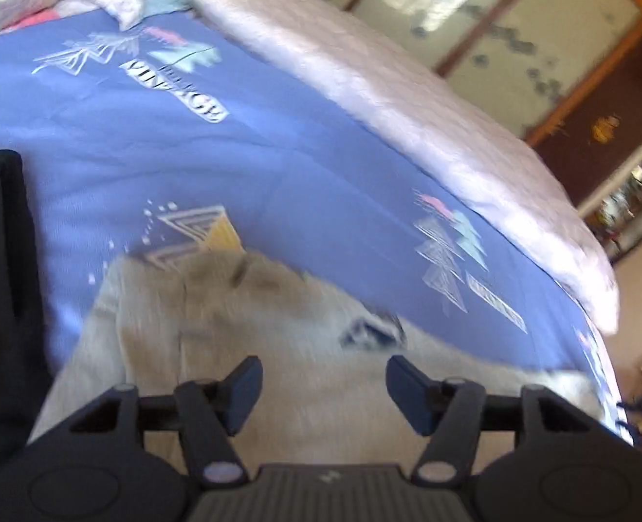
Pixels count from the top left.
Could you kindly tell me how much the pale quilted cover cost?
I'm sorry, but the price of the cover can't be told from a photo.
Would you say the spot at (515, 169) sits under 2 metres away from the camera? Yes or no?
yes
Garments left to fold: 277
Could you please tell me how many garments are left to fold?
There are 277 garments left to fold.
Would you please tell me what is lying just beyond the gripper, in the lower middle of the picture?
It is a piece of beige fabric, which looks like a garment or cloth.
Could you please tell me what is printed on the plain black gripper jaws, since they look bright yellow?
The gripper jaws are actually black, not bright yellow.
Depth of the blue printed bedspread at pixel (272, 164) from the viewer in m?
0.406 metres
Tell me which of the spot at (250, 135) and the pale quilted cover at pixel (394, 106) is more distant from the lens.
the pale quilted cover at pixel (394, 106)
